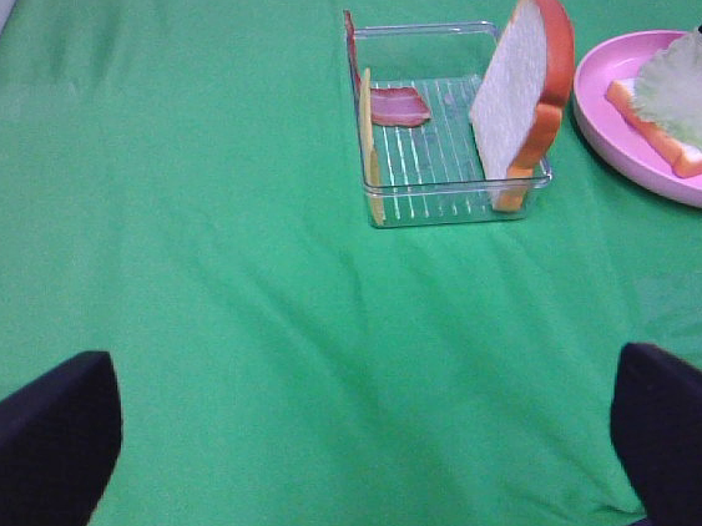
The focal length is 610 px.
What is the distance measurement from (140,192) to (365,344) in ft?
0.712

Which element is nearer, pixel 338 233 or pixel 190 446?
pixel 190 446

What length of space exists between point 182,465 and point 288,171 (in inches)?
9.24

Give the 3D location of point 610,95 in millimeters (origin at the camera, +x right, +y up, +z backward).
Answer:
(227, 147, -529)

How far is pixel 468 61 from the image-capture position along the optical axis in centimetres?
55.5

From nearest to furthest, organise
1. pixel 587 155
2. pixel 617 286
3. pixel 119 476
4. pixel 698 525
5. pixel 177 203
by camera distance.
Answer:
pixel 698 525
pixel 119 476
pixel 617 286
pixel 177 203
pixel 587 155

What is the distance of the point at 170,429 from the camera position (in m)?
0.371

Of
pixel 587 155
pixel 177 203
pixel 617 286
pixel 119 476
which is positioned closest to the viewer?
pixel 119 476

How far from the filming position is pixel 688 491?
9.9 centimetres

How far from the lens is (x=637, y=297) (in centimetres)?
42.3

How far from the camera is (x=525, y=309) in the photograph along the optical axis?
417 millimetres

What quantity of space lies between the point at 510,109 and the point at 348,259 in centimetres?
15.8

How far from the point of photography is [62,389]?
4.02 inches

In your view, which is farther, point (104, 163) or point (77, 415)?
point (104, 163)

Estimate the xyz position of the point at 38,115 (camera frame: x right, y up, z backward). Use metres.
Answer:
(-0.266, 0.126, -0.529)

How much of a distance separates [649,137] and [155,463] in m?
0.437

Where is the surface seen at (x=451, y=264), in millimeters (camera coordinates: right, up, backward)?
(72, -1, -439)

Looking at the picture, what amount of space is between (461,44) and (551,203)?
0.175 meters

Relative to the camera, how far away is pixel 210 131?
52.0cm

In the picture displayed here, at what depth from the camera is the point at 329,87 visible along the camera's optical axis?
0.553m

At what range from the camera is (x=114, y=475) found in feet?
1.170

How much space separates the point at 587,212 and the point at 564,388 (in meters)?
0.150

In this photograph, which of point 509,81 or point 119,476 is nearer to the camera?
point 119,476
